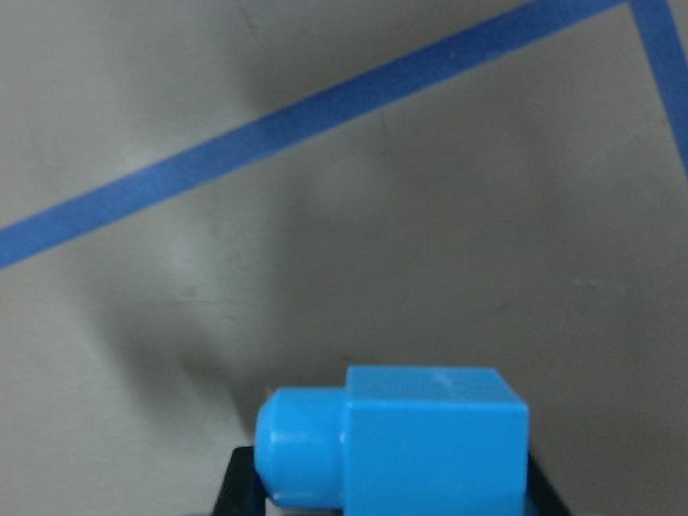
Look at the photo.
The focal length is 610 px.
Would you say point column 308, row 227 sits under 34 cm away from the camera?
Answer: Yes.
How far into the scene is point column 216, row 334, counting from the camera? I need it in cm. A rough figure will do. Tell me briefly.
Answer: Looking through the camera, point column 216, row 334 is about 17 cm away.
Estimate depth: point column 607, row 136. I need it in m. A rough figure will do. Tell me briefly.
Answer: Point column 607, row 136 lies at roughly 0.17 m from the camera.
